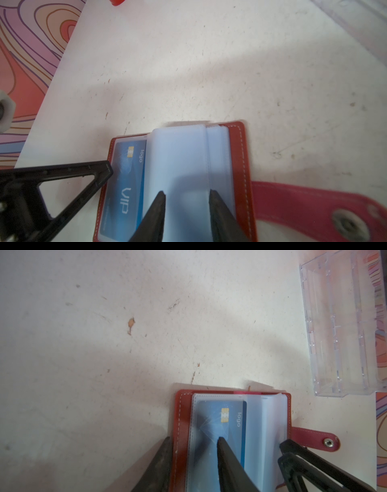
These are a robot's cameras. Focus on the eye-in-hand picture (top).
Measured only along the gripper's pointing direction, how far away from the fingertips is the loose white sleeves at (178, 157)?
2.1 centimetres
